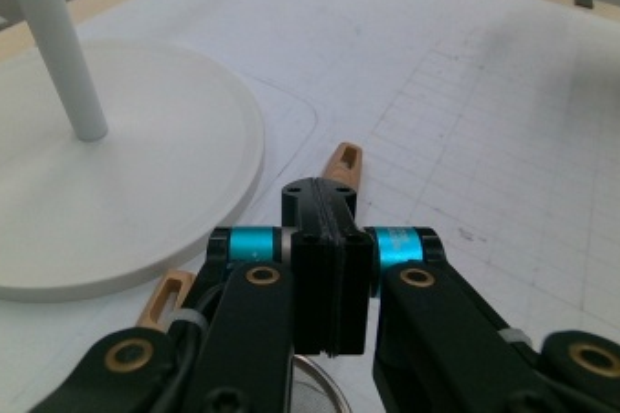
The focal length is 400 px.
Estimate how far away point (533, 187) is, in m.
0.255
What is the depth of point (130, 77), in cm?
27.6
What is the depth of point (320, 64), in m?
0.325
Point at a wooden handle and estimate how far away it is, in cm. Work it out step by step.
Pixel: (344, 165)
Edge pixels: (332, 158), (361, 169)
Span in pixels = √((361 - 332)² + (169 - 158)²) = 31 px
Physical span ≈ 1.8 cm
Depth = focal length · physical span / span in pixels = 400 · 1.8 / 31 = 23.2 cm
